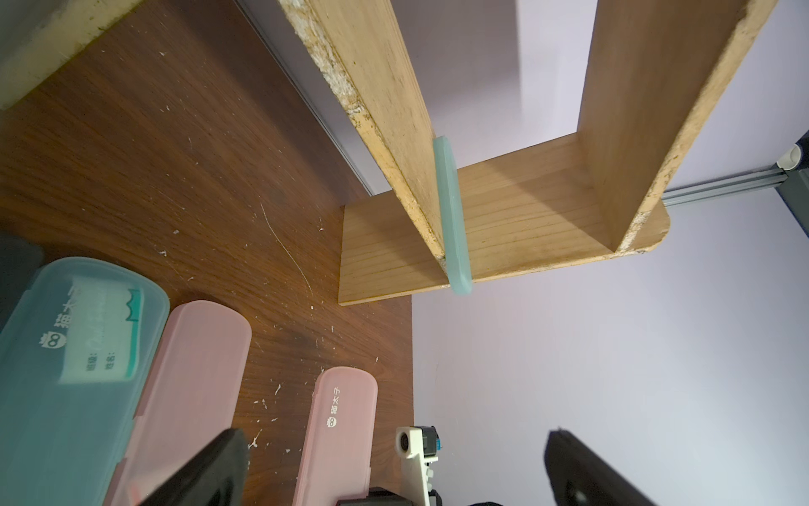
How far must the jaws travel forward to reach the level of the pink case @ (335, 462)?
Around 12.3 cm to go.

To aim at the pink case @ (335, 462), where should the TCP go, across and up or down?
Shift it 7.4 cm to the left and 21.5 cm down.

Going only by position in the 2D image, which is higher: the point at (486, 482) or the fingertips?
In the 2D image, the fingertips appear higher than the point at (486, 482).

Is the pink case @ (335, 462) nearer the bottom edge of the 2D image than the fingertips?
Yes.

